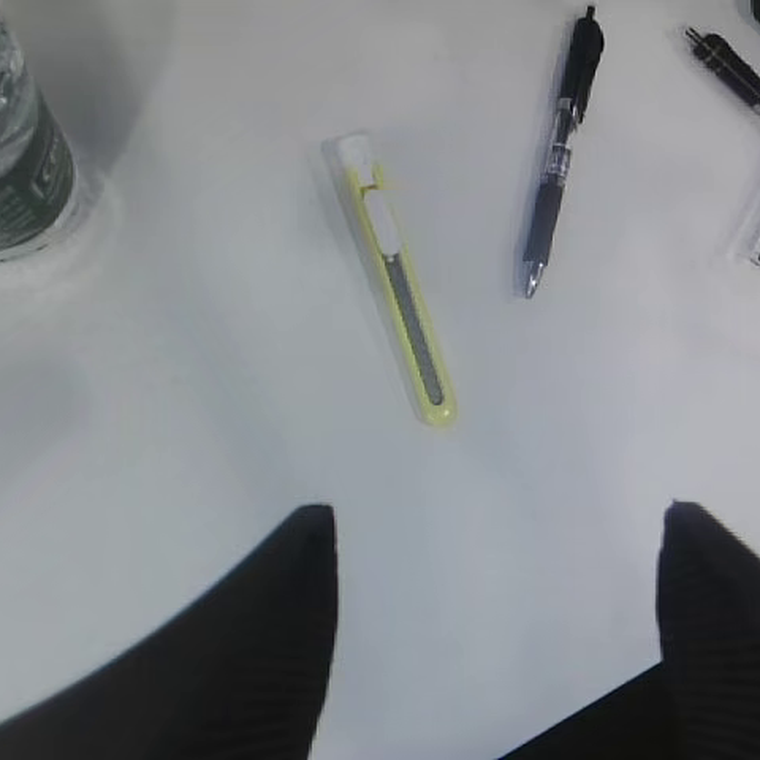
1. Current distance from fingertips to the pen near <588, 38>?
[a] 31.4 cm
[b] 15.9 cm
[a] 31.4 cm
